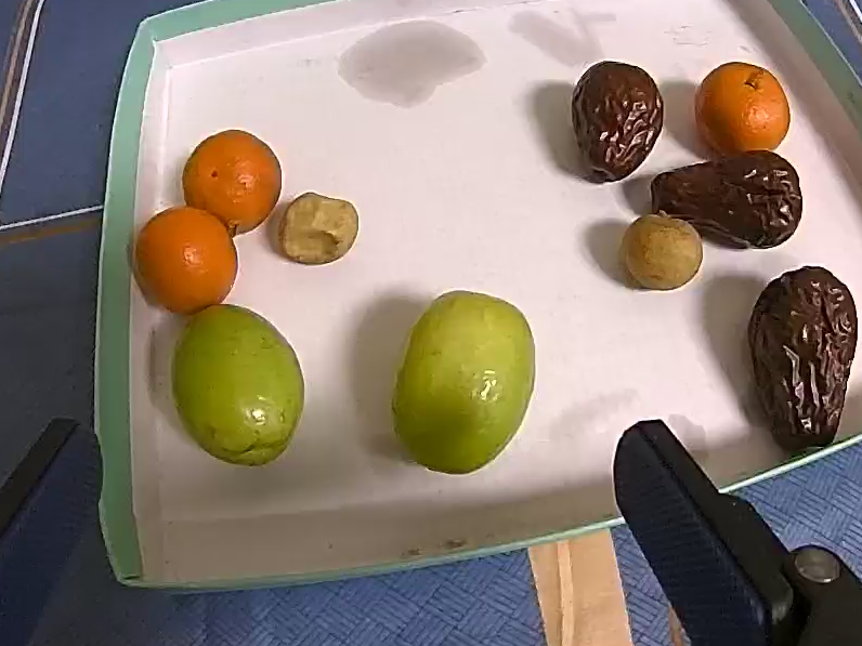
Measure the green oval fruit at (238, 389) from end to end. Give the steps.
True size ~ 4.7 cm
Opposite edges: (238, 306), (238, 463)
Apparent size = 463 - 306 = 157 px
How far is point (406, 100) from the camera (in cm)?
26.7
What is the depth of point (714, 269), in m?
0.210
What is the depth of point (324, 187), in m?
0.250
